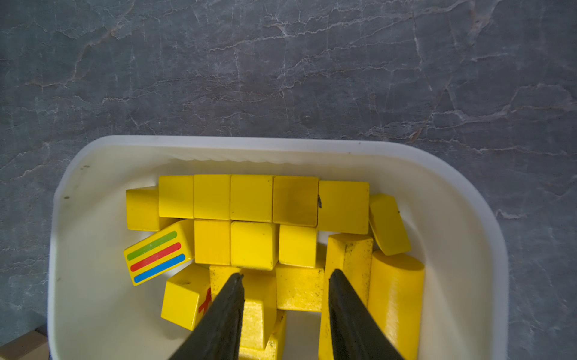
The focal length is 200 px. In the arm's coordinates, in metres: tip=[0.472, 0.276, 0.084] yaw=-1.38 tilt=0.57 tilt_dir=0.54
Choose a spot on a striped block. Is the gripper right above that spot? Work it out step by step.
Striped block: at (165, 250)
Where the gripper would land: (297, 260)
Error right in the image ≈ -0.102 m
Error up in the image ≈ 0.000 m
Image right, in the arm's axes = (cos(yaw), sin(yaw)) = (cos(-1.38), sin(-1.38)) = (0.190, -0.982)
Image up, in the arm's axes = (-sin(yaw), cos(yaw)) = (0.982, 0.190)
Move = error right × image right + error up × image up = -0.102 × (0.190, -0.982) + 0.000 × (0.982, 0.190) = (-0.019, 0.100) m
Target = tip + move = (0.472, 0.276) + (-0.019, 0.100) = (0.453, 0.376) m
Distance to move = √((-0.019)² + 0.100²) = 0.102 m
Lined up (within 0.02 m)? 0.102 ≥ 0.02, so no
